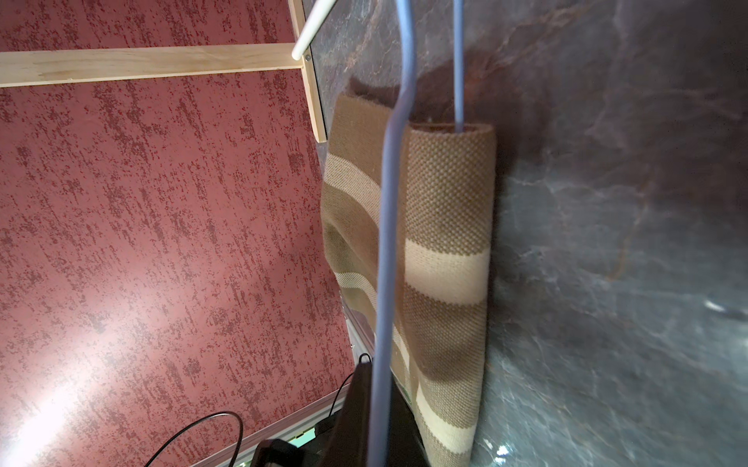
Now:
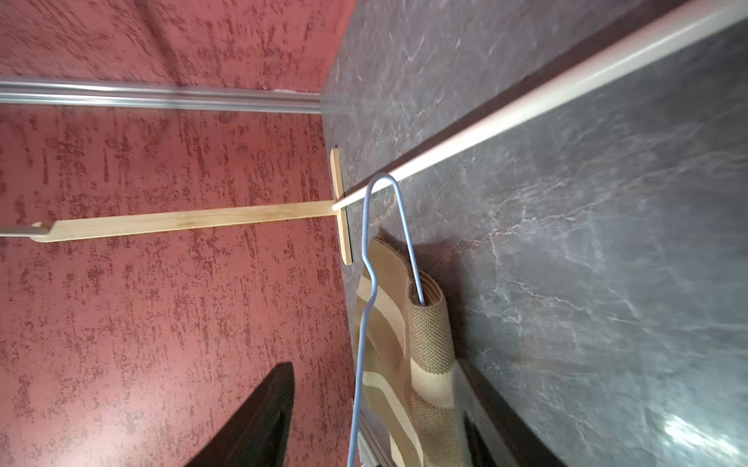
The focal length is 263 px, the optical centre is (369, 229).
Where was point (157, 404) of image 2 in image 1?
[122, 306]
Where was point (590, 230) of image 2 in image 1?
out of view
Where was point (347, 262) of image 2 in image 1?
[320, 139]
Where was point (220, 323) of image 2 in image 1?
[174, 219]
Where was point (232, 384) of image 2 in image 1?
[205, 283]
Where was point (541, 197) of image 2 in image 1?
out of view
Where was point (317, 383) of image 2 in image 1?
[302, 278]
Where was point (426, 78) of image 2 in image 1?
out of view
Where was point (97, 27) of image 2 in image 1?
out of view
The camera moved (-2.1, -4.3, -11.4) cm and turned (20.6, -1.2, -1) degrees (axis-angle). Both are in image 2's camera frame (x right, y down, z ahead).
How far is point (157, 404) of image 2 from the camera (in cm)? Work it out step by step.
Same point in image 1: (122, 306)
Lens distortion: small, but non-square pixels can throw off triangulation
Estimated depth ≈ 52.8 cm
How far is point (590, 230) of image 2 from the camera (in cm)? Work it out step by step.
Same point in image 1: out of view, so can't triangulate
Estimated depth ≈ 14.8 cm
